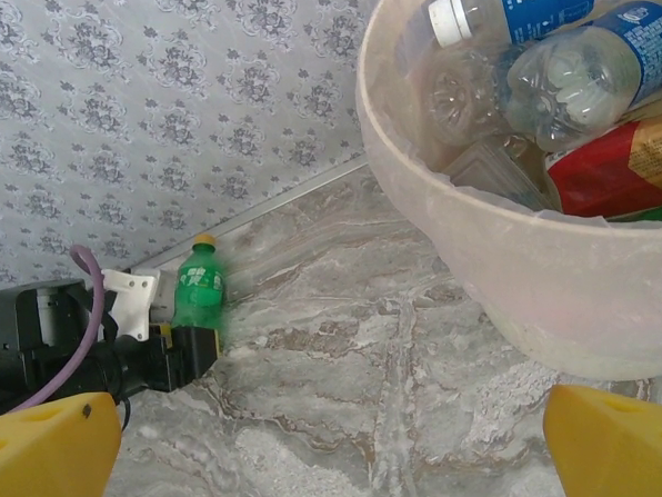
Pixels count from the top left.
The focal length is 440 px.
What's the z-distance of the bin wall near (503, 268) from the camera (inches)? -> About 7.0 in
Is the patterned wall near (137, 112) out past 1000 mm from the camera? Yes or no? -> No
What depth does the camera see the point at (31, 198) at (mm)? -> About 582 mm
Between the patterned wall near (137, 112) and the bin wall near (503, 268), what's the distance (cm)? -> About 48.5 cm
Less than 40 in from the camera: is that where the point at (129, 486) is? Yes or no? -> Yes
